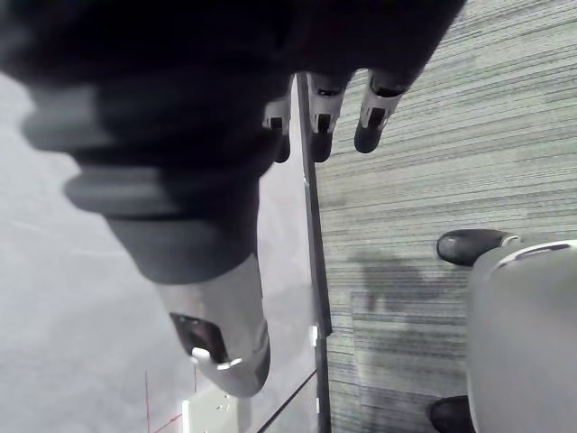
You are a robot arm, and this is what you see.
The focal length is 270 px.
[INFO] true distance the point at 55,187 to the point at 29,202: 0.021 metres
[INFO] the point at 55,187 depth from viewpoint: 0.202 metres
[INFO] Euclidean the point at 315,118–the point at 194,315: 0.121 metres
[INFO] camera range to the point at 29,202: 0.187 metres
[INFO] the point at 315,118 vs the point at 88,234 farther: the point at 88,234
